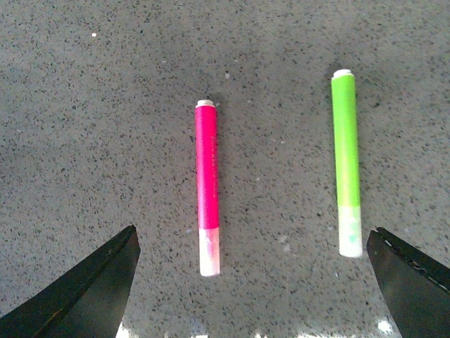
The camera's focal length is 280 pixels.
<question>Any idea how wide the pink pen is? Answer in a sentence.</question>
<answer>The real-world width of the pink pen is close to 1.5 cm.</answer>
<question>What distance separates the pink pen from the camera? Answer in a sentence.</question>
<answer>Looking through the camera, the pink pen is about 20.8 cm away.</answer>
